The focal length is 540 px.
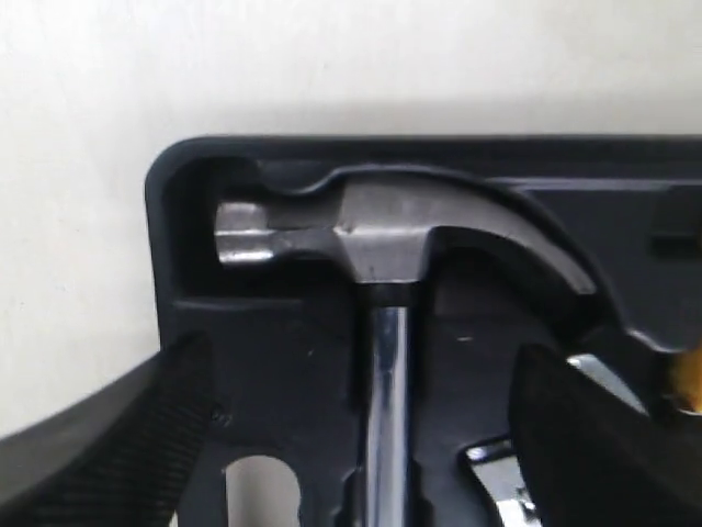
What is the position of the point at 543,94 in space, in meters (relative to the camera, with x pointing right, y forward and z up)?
(0.054, 0.151, 0.041)

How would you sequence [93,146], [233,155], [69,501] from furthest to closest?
[93,146], [233,155], [69,501]

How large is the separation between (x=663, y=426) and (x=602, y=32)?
4.44 inches

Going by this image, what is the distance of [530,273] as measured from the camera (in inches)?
5.99

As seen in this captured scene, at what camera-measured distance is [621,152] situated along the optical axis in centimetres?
13.1

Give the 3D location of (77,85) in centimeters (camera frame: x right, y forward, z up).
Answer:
(-7.8, 15.5, 4.5)

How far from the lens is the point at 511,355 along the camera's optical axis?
0.153 metres

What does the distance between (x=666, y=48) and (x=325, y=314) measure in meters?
0.116

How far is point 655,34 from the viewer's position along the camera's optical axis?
14.5cm

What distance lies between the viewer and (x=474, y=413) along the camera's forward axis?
0.158m

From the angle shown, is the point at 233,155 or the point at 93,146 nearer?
the point at 233,155

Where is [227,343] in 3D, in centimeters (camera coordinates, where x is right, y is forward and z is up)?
(-3.3, 14.6, -2.7)

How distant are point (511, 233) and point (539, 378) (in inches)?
1.93

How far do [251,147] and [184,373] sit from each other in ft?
0.192

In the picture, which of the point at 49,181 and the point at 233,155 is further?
the point at 49,181

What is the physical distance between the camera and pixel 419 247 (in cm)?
14.4

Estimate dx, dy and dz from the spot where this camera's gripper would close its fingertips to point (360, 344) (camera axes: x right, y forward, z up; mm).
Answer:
(1, 32, 5)

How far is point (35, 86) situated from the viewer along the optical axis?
15.6 centimetres

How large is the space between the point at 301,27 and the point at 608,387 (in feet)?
0.430

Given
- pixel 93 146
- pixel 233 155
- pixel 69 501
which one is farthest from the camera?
pixel 93 146

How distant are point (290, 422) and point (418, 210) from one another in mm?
70

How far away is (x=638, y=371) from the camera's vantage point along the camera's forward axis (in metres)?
0.158

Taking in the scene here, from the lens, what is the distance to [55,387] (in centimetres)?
18.5

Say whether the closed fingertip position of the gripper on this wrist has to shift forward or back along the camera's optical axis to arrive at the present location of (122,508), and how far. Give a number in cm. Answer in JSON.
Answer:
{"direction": "back", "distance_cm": 4.2}

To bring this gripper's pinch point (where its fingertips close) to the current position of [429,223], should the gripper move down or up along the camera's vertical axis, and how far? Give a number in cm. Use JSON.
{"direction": "up", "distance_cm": 3.9}

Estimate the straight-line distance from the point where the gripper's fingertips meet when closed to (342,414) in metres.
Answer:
0.036

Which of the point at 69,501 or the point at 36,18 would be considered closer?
the point at 69,501
